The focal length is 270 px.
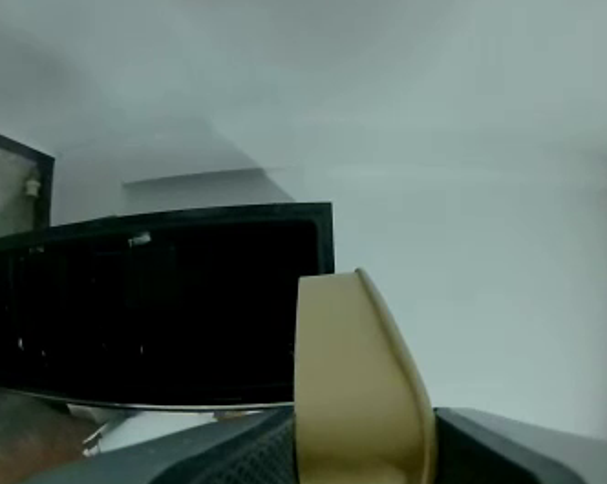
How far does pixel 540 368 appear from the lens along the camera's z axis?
0.854 m

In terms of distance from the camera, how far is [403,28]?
1.540 ft

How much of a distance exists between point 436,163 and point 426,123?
145 mm

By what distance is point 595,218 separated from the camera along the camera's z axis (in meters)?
0.874

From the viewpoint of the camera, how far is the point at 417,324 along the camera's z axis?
35.18 inches

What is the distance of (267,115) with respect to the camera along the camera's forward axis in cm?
84.2

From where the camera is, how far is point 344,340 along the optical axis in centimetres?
10.7

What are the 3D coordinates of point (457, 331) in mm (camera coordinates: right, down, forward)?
(570, 333, 884)

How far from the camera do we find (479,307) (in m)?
0.885

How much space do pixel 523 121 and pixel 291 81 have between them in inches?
30.88

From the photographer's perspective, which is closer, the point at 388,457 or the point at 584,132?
the point at 388,457

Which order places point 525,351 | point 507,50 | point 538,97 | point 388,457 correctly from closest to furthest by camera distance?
point 388,457 → point 507,50 → point 538,97 → point 525,351

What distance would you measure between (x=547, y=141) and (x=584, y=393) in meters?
1.302

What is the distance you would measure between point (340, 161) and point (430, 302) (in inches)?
23.09

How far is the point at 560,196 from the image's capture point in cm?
88.7

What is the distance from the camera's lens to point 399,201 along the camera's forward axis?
2.993ft

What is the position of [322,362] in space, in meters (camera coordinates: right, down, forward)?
(0.006, 0.047, 0.101)

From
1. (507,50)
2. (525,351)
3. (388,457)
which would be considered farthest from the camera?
(525,351)

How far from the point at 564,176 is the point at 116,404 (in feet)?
5.654

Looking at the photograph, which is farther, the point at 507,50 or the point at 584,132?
the point at 584,132

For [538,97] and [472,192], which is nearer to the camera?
[538,97]

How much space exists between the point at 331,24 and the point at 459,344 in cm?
106.2

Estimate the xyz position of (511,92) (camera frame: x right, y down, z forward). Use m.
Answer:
(0.565, -0.452, 0.605)
